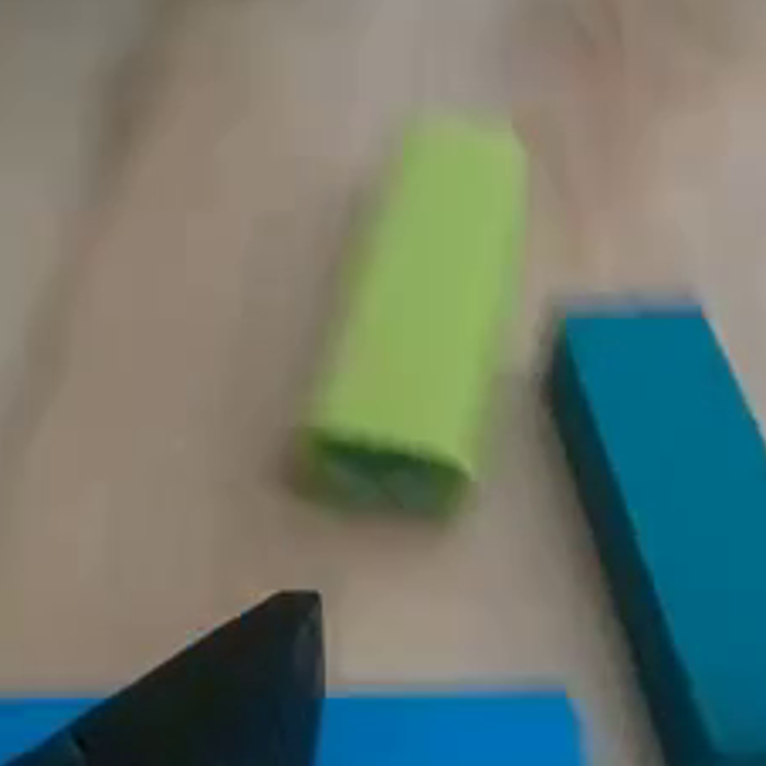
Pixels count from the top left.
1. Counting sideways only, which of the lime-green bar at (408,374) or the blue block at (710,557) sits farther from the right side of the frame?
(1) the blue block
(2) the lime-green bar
2
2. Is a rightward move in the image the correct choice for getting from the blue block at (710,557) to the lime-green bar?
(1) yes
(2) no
2
